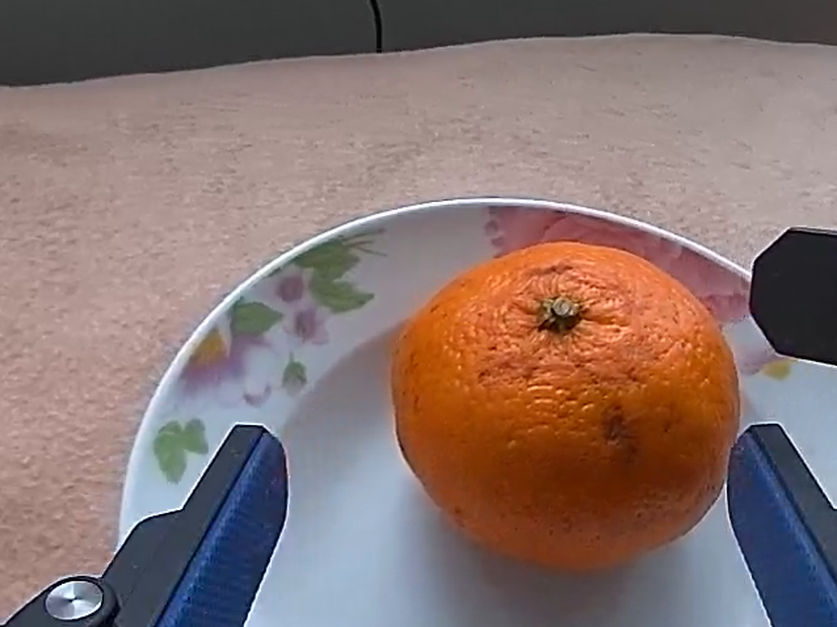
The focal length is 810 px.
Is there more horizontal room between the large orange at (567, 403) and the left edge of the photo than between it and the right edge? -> yes
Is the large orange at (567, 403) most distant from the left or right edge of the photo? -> left
